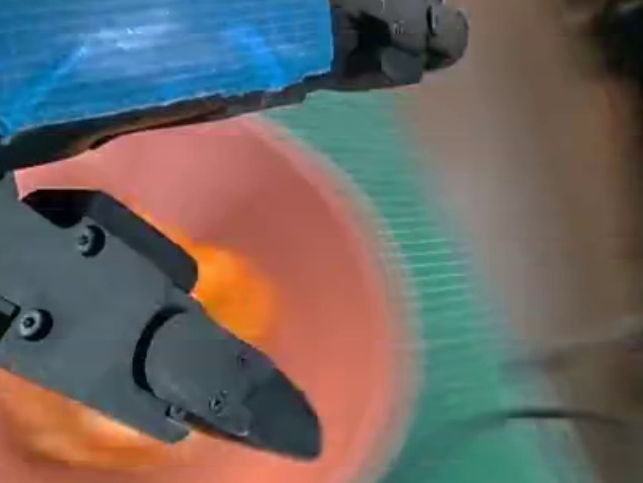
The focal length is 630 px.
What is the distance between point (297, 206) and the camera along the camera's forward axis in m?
0.335

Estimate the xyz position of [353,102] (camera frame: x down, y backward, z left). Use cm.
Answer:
(-12.6, -55.9, -2.9)

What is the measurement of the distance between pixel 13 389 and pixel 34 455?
2.2 centimetres

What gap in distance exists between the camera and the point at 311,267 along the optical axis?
32.9 centimetres

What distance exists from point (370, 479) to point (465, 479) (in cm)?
7.3

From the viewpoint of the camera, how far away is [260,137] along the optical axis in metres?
0.328

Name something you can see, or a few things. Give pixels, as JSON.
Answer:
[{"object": "bowl", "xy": [343, 330]}]

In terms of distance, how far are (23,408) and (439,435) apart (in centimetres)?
26.7

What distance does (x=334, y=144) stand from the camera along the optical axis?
511mm

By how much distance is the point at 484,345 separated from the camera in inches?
18.79

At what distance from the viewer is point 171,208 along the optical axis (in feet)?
1.090

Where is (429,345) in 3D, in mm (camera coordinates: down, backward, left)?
(72, -445, -77)

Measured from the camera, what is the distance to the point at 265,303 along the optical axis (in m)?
0.324

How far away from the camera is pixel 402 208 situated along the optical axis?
0.515 m
